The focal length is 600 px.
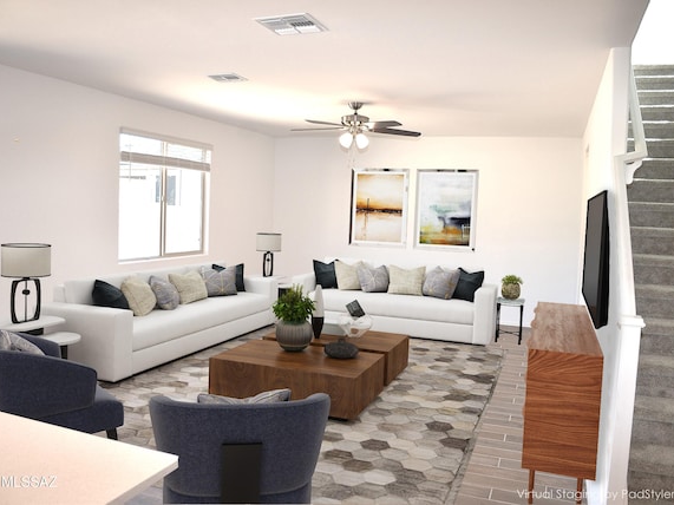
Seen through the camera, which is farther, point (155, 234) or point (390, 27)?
point (155, 234)

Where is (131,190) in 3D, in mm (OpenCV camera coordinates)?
(-2368, -714, 6838)

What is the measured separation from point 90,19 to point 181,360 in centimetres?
317

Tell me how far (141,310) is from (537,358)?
3.77m

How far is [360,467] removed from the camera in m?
3.49

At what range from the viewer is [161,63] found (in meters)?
4.89

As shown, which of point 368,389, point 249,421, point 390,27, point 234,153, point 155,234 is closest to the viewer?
point 249,421

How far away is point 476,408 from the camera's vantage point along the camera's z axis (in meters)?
4.63

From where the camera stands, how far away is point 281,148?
386 inches

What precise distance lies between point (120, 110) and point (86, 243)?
59.3 inches

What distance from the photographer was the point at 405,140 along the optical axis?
354 inches

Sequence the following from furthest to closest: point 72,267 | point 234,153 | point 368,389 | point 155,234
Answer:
point 234,153
point 155,234
point 72,267
point 368,389

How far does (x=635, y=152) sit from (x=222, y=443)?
2613 millimetres

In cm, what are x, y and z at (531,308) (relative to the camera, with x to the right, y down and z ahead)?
(275, 79, 842)

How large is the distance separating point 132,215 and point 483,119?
430 cm

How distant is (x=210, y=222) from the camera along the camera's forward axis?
8157 millimetres

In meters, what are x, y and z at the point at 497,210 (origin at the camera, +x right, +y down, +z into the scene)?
(2.31, -0.60, 8.59)

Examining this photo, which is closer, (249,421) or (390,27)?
(249,421)

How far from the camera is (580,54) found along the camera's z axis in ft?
13.8

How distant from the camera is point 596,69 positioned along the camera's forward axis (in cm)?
456

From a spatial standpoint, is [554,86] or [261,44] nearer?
[261,44]

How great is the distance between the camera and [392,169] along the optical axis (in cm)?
911

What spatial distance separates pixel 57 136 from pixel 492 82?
4087 mm
